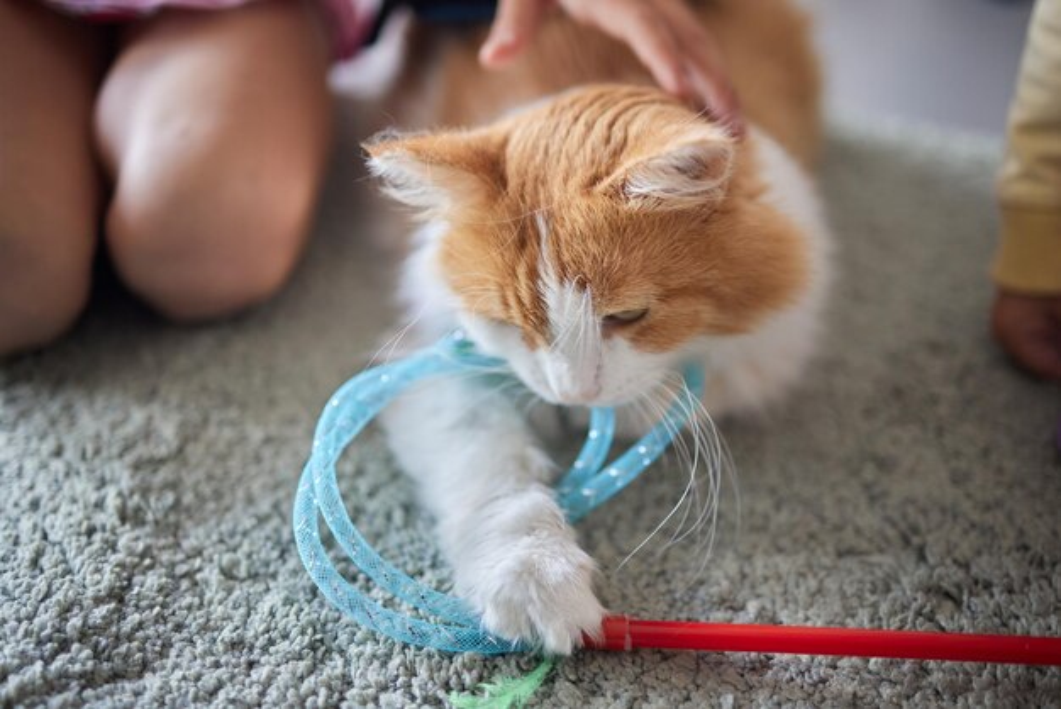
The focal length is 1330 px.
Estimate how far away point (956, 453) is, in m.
0.43
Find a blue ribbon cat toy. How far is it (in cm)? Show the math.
Position in the image: (385, 574)
Endpoints: (300, 553), (700, 390)
Apparent span = sqrt((700 - 300)**2 + (553 - 390)**2) = 432 px
Real span ~ 12.5 cm
Depth = focal length * real span / apparent span = 1330 * 12.5 / 432 = 38.5 cm
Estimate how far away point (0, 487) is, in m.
0.40
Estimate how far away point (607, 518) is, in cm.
40.4
